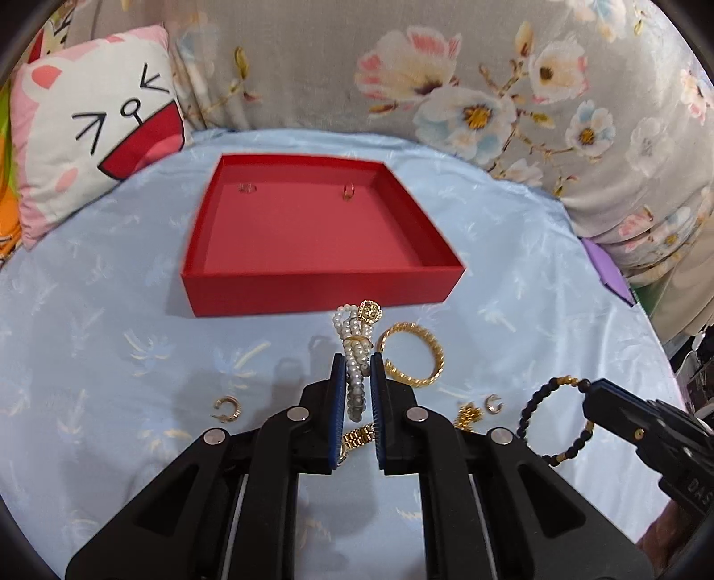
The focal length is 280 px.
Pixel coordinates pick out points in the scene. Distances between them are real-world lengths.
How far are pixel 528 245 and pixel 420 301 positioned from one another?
29.1cm

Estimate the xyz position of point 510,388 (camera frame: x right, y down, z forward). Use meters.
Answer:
(0.146, 0.094, 0.220)

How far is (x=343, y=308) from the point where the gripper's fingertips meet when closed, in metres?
0.035

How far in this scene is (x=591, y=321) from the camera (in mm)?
341

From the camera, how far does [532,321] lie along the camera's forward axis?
0.296 m

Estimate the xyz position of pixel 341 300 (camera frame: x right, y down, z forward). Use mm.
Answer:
(-13, 9, 229)

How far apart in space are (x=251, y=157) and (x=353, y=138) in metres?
0.235

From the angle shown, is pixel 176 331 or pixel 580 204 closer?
pixel 176 331

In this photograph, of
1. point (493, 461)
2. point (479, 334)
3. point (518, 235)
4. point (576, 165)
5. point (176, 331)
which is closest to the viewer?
point (493, 461)

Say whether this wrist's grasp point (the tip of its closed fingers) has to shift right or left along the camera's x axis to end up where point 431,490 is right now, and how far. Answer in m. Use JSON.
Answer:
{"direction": "right", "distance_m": 0.017}

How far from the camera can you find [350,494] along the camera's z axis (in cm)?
13.9

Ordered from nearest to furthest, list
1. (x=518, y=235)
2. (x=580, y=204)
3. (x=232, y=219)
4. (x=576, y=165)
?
(x=232, y=219) → (x=518, y=235) → (x=576, y=165) → (x=580, y=204)

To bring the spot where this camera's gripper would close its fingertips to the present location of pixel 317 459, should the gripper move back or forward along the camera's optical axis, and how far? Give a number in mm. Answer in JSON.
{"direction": "back", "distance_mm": 65}

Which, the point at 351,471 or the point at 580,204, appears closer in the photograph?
the point at 351,471

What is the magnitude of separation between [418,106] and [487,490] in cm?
58.1

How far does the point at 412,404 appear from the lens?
0.084 meters

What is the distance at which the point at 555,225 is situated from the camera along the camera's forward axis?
537mm

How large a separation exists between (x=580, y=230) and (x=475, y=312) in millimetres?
631

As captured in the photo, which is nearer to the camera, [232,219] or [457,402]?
[457,402]

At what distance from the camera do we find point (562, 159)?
0.485 m

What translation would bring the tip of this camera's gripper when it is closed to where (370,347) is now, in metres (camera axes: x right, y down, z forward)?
(0.007, -0.006, 0.003)

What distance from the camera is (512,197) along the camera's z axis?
50.6cm

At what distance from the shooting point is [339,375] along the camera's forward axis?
10.3 cm

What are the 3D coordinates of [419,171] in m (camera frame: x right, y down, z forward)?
(0.113, -0.217, 0.460)

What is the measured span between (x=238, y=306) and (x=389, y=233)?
0.213 meters

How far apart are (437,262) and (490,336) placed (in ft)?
0.321

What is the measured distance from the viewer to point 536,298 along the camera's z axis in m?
0.332
